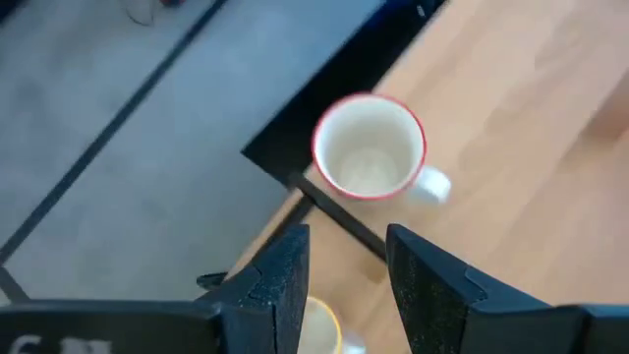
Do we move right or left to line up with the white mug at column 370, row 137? Right
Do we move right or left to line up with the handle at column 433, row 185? Right
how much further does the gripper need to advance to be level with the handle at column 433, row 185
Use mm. Approximately 131 millimeters
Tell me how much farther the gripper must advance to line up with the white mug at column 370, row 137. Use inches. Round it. Approximately 6 inches
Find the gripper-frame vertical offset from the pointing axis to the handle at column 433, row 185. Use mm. Down: 31 millimeters
